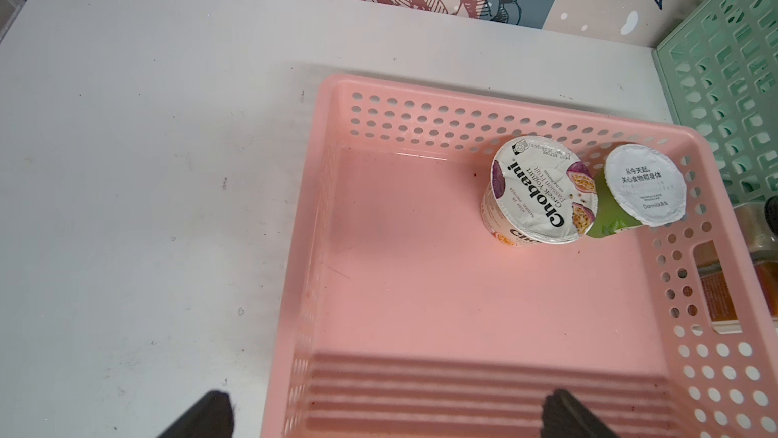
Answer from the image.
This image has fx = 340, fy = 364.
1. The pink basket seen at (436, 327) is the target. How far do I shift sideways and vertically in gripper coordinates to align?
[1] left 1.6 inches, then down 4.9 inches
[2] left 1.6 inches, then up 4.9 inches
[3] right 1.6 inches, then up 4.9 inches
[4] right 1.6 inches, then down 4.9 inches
4
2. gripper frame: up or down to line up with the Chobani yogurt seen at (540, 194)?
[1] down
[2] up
1
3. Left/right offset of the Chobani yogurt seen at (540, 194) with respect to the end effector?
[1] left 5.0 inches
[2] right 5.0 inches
2
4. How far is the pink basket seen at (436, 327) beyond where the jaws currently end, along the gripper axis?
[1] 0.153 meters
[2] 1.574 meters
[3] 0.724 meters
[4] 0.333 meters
1
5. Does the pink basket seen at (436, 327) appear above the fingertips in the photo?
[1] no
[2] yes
2
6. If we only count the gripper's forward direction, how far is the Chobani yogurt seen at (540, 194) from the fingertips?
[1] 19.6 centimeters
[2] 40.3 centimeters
1
